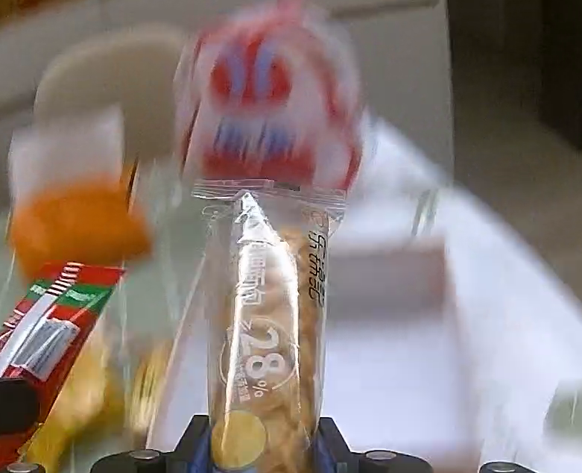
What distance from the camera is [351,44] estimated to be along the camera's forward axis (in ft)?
4.491

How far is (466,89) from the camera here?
2.695 meters

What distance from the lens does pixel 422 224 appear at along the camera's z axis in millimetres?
527

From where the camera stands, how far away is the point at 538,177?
1978 millimetres

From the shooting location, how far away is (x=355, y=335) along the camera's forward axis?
0.429m

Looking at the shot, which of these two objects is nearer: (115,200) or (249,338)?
(249,338)

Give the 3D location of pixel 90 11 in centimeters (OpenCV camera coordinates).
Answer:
(-46.9, -55.3, 120.5)

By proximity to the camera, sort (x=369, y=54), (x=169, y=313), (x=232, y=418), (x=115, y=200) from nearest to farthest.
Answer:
(x=232, y=418) < (x=169, y=313) < (x=115, y=200) < (x=369, y=54)

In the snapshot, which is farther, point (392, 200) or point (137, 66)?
point (137, 66)

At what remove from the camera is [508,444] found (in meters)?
0.328

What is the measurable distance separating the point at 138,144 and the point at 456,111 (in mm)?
1791

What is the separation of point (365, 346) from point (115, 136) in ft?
1.111

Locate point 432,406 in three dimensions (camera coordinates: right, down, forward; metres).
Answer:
(0.099, 0.115, 0.363)

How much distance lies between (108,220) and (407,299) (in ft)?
1.023

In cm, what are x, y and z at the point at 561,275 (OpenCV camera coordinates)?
(82.5, 10.1, 155.2)

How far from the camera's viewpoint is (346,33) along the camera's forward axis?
1351 millimetres

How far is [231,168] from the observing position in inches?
22.72

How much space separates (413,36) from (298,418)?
1.425 m

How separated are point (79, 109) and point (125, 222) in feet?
1.999

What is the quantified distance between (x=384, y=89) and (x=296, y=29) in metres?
0.994

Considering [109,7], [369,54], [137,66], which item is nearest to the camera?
[137,66]

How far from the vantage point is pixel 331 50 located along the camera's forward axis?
524 mm

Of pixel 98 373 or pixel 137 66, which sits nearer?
pixel 98 373
